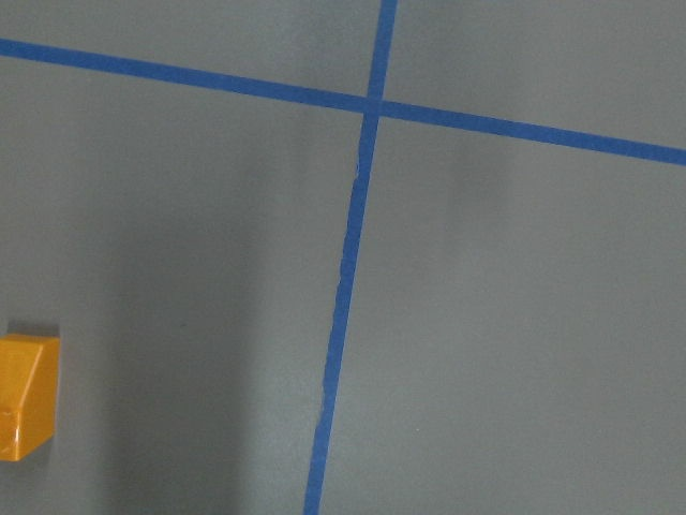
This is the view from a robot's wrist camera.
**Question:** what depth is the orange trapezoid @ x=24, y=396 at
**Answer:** 281 millimetres.

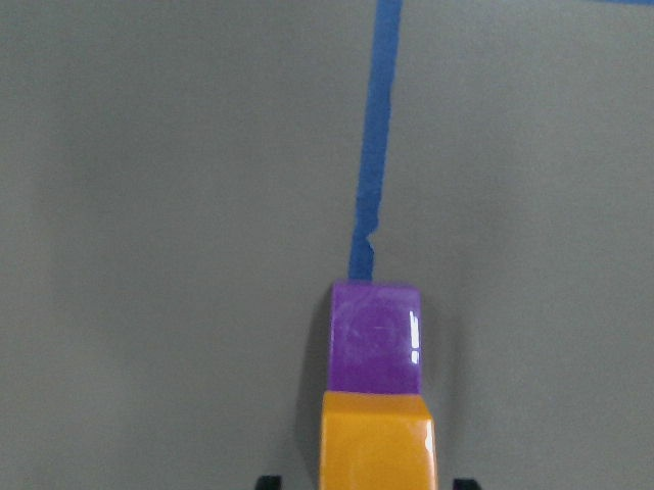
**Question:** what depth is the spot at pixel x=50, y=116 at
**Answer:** 192 millimetres.

